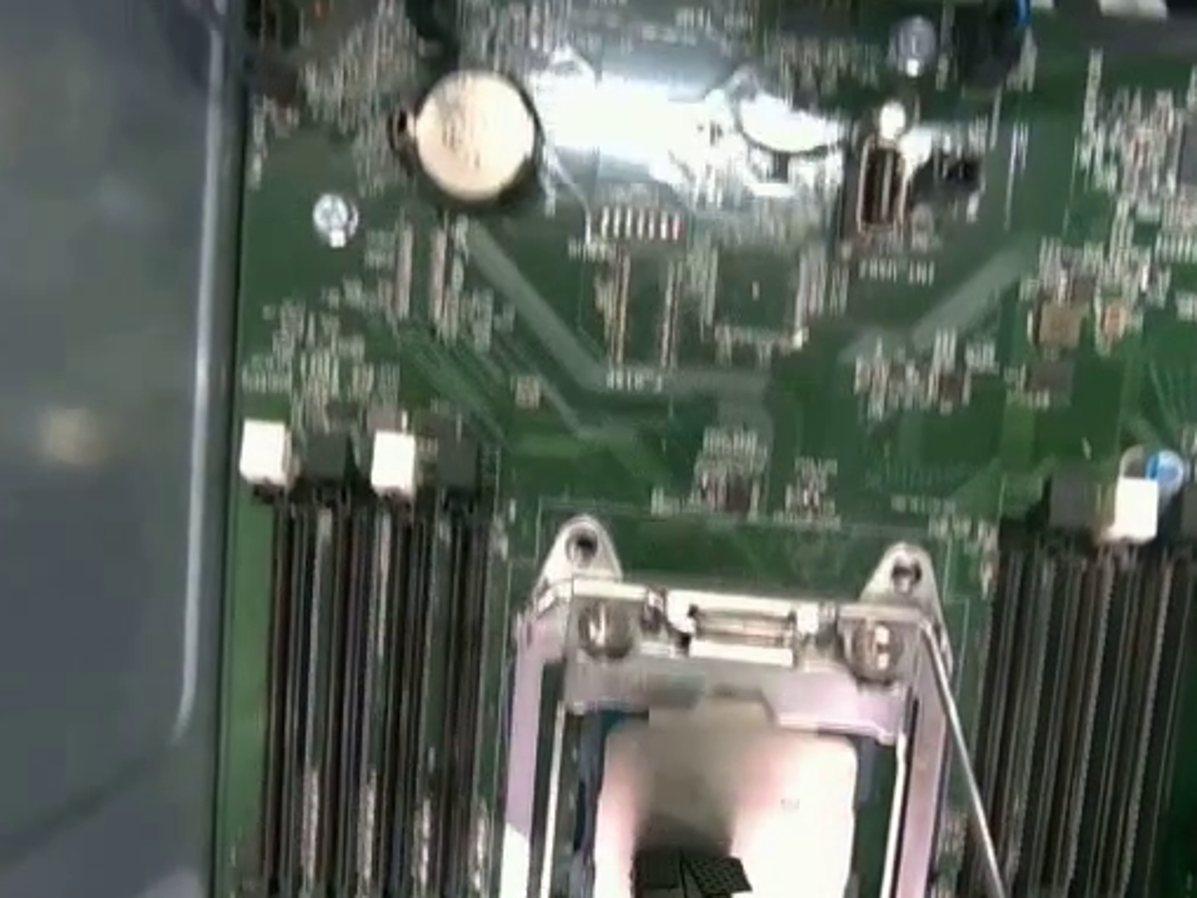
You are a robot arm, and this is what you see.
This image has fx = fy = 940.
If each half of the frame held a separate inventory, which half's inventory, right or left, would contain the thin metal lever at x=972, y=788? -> right
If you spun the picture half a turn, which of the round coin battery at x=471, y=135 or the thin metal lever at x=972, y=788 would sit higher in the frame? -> the thin metal lever
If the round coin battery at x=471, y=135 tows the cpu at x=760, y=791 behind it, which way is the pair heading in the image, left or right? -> left
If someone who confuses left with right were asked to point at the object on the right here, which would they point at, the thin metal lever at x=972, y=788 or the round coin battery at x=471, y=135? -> the round coin battery
